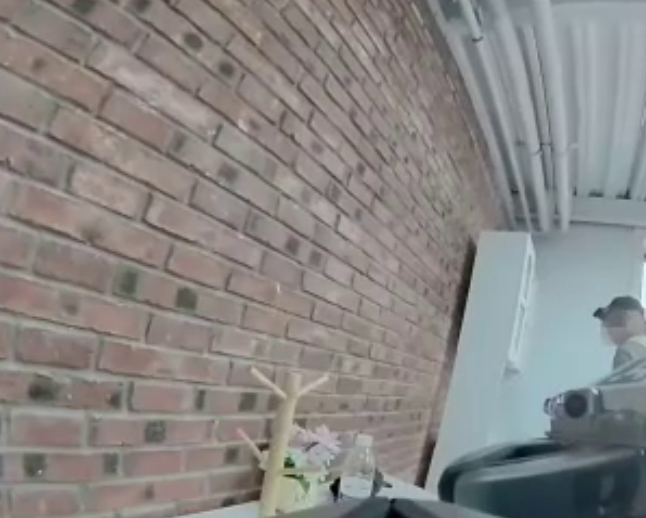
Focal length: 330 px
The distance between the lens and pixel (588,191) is 242 cm.
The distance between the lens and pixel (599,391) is 15 cm.
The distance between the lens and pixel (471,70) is 152 cm.
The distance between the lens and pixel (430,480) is 128 cm.
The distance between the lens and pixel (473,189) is 173 cm.
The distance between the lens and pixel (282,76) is 72 cm.
